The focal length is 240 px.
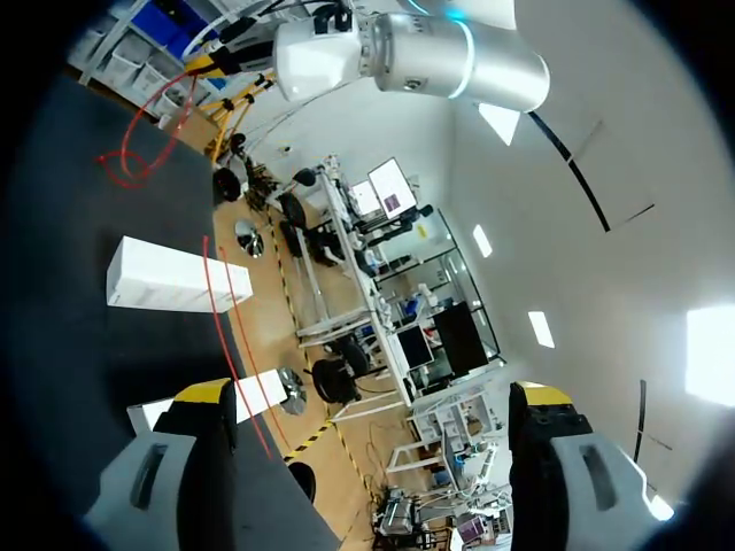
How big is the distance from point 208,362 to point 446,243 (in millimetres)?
5751

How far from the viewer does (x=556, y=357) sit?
262.5cm

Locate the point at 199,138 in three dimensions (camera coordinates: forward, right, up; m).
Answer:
(0.973, -1.039, 0.849)

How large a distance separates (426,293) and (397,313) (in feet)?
2.276

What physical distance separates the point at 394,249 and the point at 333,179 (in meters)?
3.608

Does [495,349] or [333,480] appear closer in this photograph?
[333,480]

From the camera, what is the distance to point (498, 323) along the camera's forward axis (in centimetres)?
495.9

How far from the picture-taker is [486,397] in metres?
3.925

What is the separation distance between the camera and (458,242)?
17.443 ft

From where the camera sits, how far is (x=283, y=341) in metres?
1.832

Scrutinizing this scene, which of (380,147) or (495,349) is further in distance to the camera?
(495,349)

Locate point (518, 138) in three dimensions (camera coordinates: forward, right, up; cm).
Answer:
(175.6, 141.9, 139.6)

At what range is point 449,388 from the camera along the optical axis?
4.448 metres

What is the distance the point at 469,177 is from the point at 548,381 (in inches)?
148.33

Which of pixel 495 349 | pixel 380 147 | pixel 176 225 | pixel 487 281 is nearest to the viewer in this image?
pixel 176 225

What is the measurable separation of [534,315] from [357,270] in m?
2.915

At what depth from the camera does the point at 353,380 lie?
2484 mm

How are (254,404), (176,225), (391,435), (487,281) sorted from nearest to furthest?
1. (254,404)
2. (176,225)
3. (391,435)
4. (487,281)

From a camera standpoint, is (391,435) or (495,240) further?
(495,240)

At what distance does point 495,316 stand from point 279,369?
4937 millimetres

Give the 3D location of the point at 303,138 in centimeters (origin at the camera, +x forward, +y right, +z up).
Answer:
(241.9, -82.3, 167.9)

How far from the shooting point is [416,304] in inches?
146.29

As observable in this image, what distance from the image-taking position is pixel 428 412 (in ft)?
12.606
